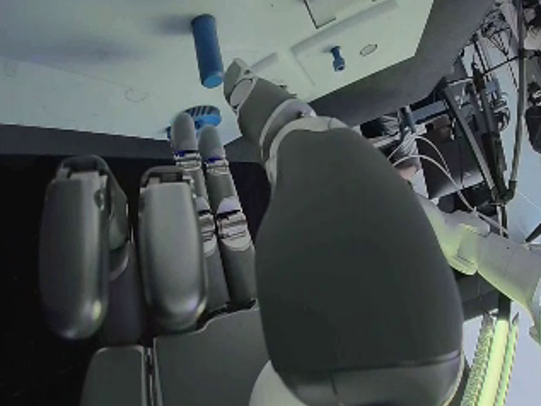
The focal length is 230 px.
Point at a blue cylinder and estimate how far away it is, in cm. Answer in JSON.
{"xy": [209, 58], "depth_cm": 13.2}
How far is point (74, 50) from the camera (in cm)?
11.8
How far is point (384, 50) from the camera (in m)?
0.266
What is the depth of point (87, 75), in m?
0.147
